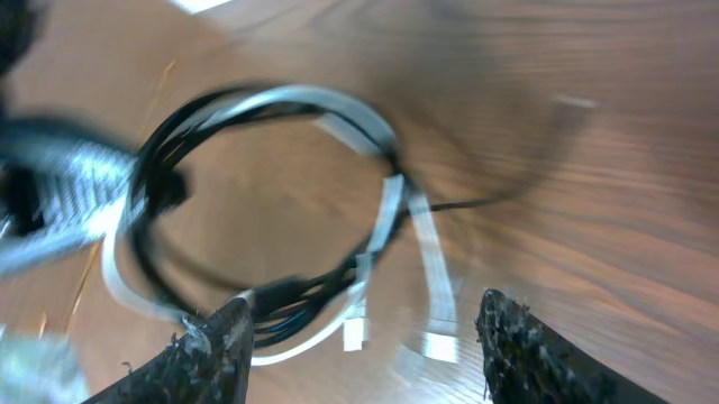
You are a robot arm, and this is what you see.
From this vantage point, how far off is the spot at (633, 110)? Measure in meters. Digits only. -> 0.240
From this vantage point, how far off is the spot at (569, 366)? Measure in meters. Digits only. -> 0.063
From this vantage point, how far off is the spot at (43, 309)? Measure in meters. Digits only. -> 0.785
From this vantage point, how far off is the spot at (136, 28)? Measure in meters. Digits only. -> 0.793
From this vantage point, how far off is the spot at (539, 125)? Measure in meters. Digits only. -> 0.277
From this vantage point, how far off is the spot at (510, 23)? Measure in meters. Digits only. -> 0.317
